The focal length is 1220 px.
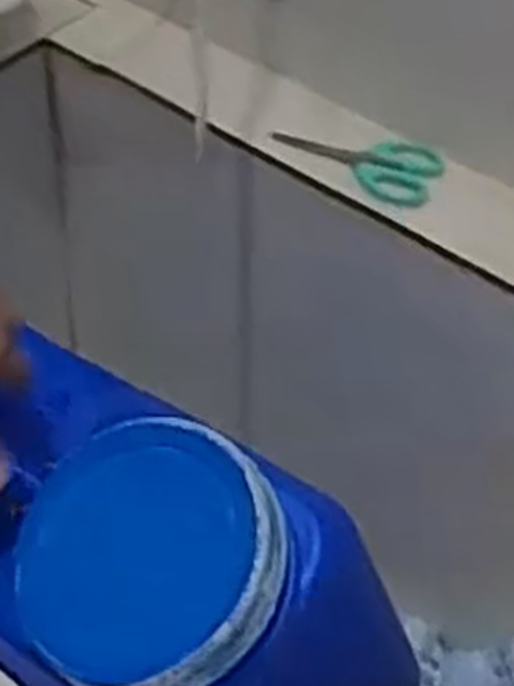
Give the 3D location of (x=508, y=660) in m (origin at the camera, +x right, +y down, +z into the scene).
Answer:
(0.191, 0.243, 0.961)

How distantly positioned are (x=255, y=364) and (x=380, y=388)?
120mm

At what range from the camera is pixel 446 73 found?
923 millimetres

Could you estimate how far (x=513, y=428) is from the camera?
2.813 feet

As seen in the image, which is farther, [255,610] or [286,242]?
[286,242]

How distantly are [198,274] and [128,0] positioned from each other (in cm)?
22.5

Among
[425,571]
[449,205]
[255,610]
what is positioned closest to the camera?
[255,610]

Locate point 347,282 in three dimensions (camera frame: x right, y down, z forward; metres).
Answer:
(0.065, -0.044, 0.885)

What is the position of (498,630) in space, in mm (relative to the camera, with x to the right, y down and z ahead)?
(183, 218, 955)

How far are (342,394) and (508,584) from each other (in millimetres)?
185

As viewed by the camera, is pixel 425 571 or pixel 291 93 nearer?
pixel 291 93

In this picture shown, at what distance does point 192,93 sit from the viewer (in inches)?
34.32

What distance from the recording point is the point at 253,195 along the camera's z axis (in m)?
0.890

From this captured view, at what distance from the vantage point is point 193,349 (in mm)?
1029

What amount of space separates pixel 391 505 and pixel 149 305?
0.259m

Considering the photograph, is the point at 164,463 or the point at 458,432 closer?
the point at 164,463

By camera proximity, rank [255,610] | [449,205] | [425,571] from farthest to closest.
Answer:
[425,571] > [449,205] > [255,610]

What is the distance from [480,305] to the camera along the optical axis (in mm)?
808

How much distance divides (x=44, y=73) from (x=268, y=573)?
573 mm

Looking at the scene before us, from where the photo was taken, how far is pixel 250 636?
50.3cm

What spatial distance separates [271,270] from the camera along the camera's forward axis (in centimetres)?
93.0

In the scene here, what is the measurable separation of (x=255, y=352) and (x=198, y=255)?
0.305ft

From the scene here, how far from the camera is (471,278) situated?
799 millimetres
